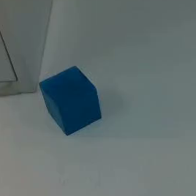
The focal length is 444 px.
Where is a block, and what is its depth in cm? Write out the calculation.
Pixel: (71, 100)
Opposite edges: (58, 73), (85, 126)
Apparent size = sqrt((85 - 58)^2 + (126 - 73)^2) = 59 px
Actual size: about 6.8 cm
Distance = focal length * actual size / apparent size = 444 * 6.8 / 59 = 51.2 cm
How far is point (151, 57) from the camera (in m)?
0.611
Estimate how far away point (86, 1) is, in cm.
70.5
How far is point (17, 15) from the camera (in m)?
0.516
